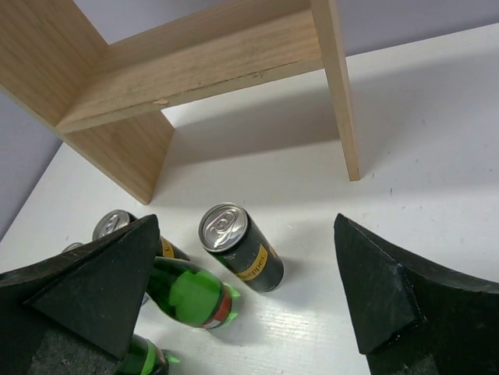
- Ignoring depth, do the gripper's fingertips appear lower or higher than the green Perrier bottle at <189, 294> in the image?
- higher
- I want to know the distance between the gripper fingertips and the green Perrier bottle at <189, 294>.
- 22.1 cm
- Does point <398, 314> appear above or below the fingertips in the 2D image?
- below
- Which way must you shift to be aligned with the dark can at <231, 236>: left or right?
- left
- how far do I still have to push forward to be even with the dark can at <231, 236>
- 7.2 cm
